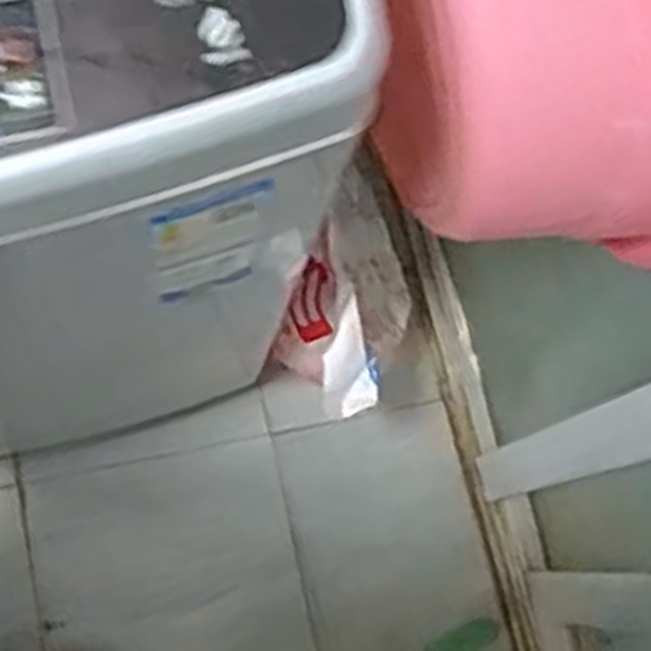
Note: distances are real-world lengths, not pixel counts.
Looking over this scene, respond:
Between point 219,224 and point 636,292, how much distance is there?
0.716m

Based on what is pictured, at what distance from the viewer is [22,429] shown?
114.5 cm

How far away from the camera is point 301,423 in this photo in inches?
49.43

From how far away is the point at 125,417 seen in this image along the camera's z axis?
3.864 ft

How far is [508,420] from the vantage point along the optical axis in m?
1.246

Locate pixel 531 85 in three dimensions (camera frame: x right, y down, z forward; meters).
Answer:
(0.114, -0.136, 0.627)

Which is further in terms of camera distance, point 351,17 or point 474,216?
point 474,216

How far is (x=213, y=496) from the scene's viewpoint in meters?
1.244

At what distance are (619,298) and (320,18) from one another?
31.30 inches

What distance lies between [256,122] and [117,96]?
0.204 feet

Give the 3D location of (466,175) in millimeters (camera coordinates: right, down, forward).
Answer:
(84, -91, 672)

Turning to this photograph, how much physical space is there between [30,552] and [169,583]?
0.526 feet

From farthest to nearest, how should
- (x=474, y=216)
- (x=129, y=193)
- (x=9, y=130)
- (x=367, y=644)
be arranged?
1. (x=367, y=644)
2. (x=474, y=216)
3. (x=129, y=193)
4. (x=9, y=130)

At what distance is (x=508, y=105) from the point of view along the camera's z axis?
0.637m

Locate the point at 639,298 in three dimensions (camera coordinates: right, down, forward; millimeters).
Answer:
(319, -31, 1178)

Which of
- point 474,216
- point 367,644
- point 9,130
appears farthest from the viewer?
point 367,644

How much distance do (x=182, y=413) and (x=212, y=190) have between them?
2.504 ft

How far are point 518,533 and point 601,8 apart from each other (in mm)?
730

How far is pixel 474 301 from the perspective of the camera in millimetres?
1280

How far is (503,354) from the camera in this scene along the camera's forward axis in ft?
4.147

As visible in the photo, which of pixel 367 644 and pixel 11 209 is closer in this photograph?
pixel 11 209

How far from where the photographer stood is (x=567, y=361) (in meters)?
1.225
